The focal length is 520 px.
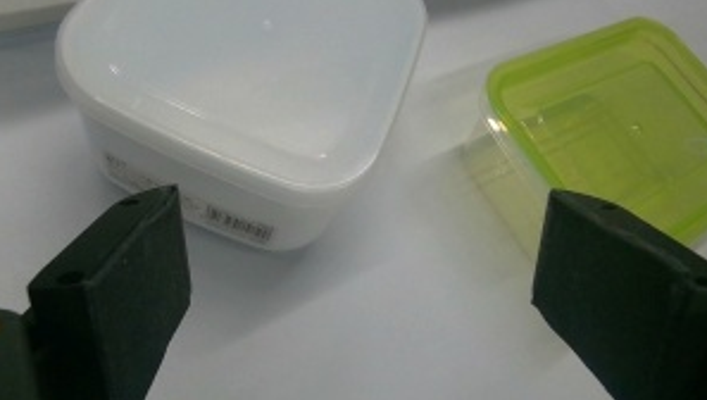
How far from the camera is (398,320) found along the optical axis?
0.22 m

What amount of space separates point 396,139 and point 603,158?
12.9 cm

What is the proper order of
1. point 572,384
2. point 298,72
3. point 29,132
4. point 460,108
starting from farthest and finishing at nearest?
point 460,108, point 572,384, point 29,132, point 298,72

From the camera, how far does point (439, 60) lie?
305 millimetres

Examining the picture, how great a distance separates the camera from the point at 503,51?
0.33m

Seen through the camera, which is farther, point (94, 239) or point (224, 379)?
point (224, 379)

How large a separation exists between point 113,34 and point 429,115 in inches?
6.54

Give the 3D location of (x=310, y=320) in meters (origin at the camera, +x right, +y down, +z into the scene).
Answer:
(-0.018, 0.049, 0.207)

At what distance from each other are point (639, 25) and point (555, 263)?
0.793ft

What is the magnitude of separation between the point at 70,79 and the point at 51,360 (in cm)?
11.3

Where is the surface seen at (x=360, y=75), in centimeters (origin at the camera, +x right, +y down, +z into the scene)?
(0.2, -4.5, 19.1)

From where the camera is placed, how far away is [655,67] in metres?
0.30

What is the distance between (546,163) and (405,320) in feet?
0.29

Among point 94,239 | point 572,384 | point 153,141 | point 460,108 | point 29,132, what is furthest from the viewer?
point 460,108

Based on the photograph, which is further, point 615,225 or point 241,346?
point 241,346

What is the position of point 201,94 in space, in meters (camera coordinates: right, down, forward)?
(-0.049, -0.034, 0.166)

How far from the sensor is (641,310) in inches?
3.33

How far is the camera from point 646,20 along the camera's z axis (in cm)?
29.3

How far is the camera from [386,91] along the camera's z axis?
0.19m

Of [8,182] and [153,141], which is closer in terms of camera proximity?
[153,141]

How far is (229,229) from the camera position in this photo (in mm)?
196

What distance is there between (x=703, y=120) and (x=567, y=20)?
0.390ft

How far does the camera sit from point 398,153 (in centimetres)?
26.3
